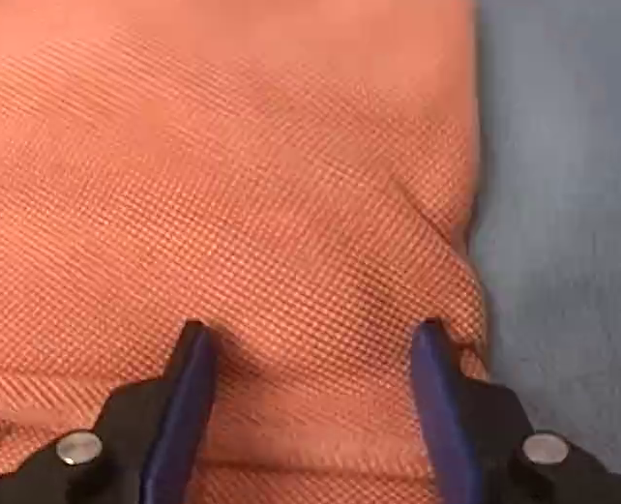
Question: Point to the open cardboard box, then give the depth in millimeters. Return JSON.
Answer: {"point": null, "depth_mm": null}

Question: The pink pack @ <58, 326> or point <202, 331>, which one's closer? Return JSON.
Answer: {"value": null}

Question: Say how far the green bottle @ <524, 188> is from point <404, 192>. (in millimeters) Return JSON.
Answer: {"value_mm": null}

